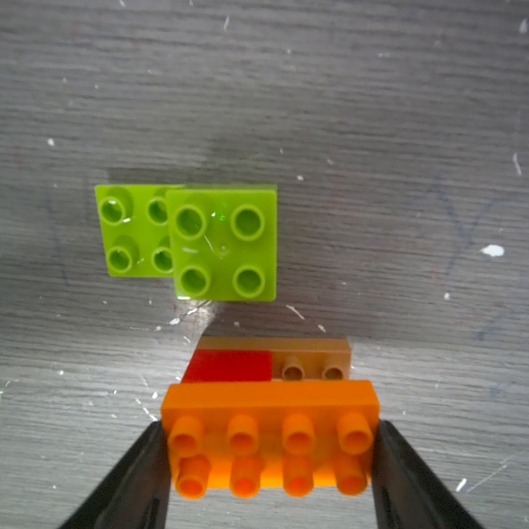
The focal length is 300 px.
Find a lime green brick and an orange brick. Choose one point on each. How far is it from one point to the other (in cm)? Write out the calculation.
Lime green brick: at (222, 225), depth ≈ 8.1 cm
Orange brick: at (255, 436), depth ≈ 7.9 cm
Gap across the image ≈ 5.4 cm
Depth gap = 8.1 - 7.9 = 0.2 cm
Total distance = sqrt(gap across the image^2 + depth gap^2) = sqrt(5.4^2 + 0.2^2) = 5.4 cm
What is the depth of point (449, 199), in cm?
10.5
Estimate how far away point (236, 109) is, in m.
0.100
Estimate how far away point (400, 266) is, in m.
0.113
